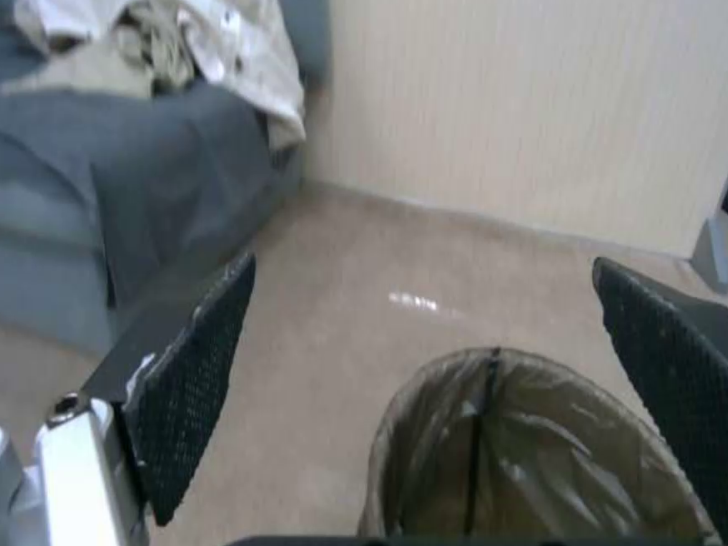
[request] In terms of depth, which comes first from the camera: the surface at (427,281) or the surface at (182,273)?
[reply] surface at (182,273)
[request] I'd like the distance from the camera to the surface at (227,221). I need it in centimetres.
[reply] 82.8
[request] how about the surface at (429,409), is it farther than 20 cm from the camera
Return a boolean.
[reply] true
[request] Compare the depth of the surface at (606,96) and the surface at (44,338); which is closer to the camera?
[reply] surface at (44,338)
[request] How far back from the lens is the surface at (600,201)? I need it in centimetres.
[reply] 111.5
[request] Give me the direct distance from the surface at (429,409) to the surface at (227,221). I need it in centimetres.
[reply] 59.6
